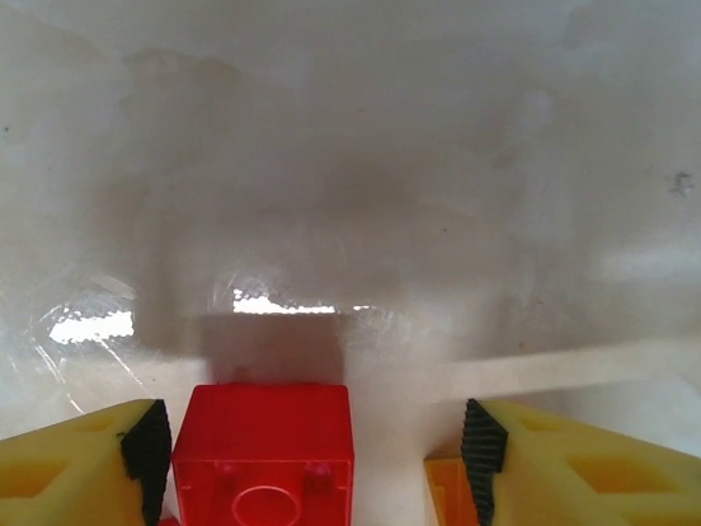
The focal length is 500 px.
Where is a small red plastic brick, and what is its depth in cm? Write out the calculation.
Position in the image: (262, 459)
Opposite edges: (173, 459), (353, 459)
Span in the image = 353 - 173 = 180 px
Real span ≈ 3.1 cm
Depth = focal length × real span / span in the image = 500 × 3.1 / 180 = 8.6 cm
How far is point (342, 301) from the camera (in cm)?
10.0
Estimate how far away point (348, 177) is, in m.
0.090
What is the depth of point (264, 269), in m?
0.097
